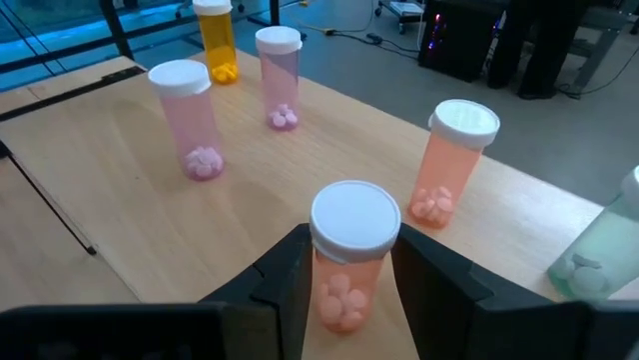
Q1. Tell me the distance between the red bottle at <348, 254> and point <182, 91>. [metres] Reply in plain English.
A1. Going straight from the red bottle at <348, 254> to point <182, 91> covers 0.112 metres.

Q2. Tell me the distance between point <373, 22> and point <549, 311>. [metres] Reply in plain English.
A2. Going straight from point <373, 22> to point <549, 311> covers 3.600 metres.

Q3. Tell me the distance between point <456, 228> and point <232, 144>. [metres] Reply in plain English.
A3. Going straight from point <456, 228> to point <232, 144> covers 0.144 metres.

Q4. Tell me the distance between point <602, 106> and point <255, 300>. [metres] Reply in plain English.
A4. Going straight from point <602, 106> to point <255, 300> covers 2.993 metres.

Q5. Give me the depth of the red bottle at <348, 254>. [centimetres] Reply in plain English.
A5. Seen from the camera, the red bottle at <348, 254> lies at a depth of 8.9 centimetres.

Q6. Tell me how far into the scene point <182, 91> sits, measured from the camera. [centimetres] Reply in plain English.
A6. The z-distance from the camera to point <182, 91> is 14.8 centimetres.

